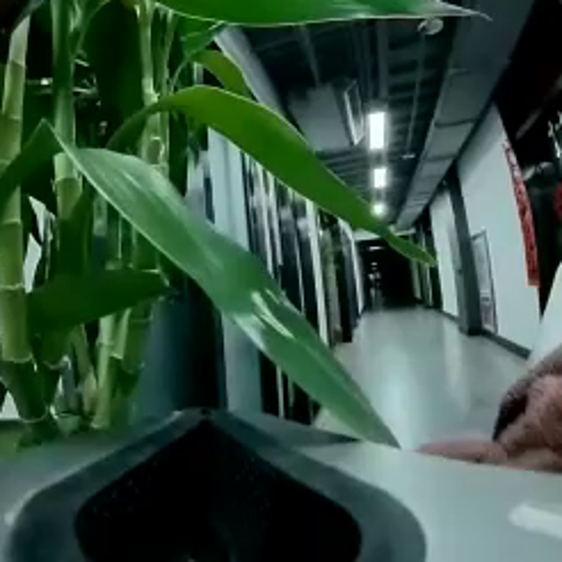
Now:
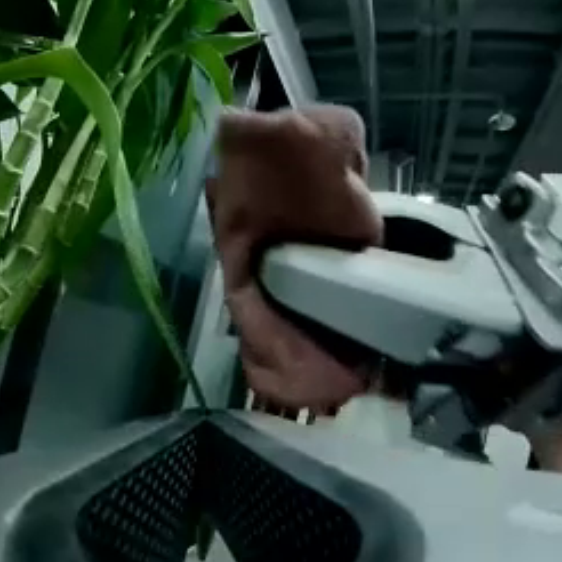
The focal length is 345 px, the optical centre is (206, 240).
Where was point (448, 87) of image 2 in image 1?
hidden
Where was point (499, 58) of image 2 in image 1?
out of view
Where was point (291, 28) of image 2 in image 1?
out of view
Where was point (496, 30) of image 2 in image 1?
out of view
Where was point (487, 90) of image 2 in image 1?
hidden
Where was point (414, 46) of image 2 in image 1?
out of view
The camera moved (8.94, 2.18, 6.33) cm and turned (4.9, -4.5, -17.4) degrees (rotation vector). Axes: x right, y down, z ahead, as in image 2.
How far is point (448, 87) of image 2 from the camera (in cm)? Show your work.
Match in image 1: hidden, so can't triangulate
Estimated depth ≈ 213.0 cm
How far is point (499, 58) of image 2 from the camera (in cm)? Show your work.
Match in image 1: out of view, so can't triangulate
Estimated depth ≈ 174.9 cm
